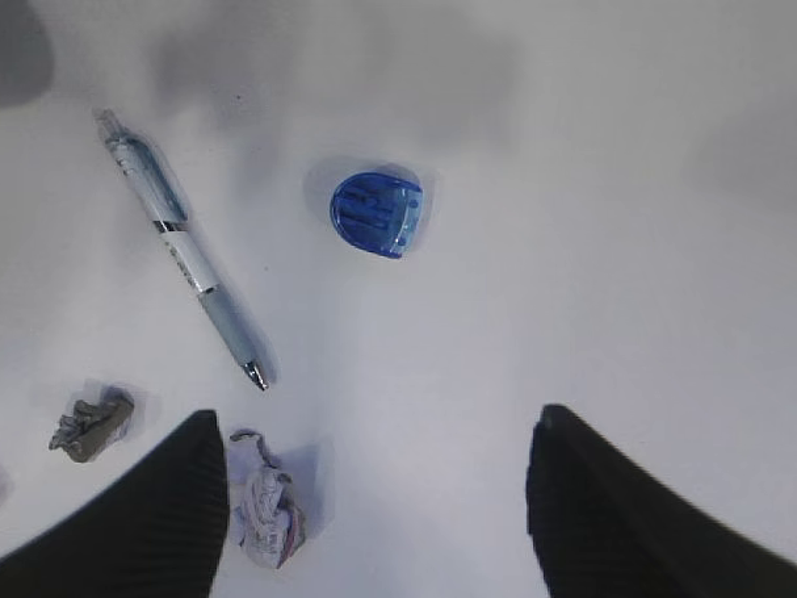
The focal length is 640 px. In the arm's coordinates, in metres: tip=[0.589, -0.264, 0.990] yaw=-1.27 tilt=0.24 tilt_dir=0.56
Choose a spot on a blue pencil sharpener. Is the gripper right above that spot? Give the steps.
Blue pencil sharpener: at (378, 214)
Going straight down, the gripper lands at: (390, 265)
Gap right in the image ≈ -0.005 m
Gap up in the image ≈ 0.025 m
Image right, in the arm's axes = (cos(yaw), sin(yaw)) = (cos(-1.27), sin(-1.27)) = (0.296, -0.955)
Image up, in the arm's axes = (-sin(yaw), cos(yaw)) = (0.955, 0.296)
Move = gap right × image right + gap up × image up = -0.005 × (0.296, -0.955) + 0.025 × (0.955, 0.296) = (0.022, 0.012) m
New position = tip + move = (0.589, -0.264) + (0.022, 0.012) = (0.611, -0.252) m
Length of the move = √(0.022² + 0.012²) = 0.025 m
Lined up (within 0.02 m)? 0.025 ≥ 0.02, so no
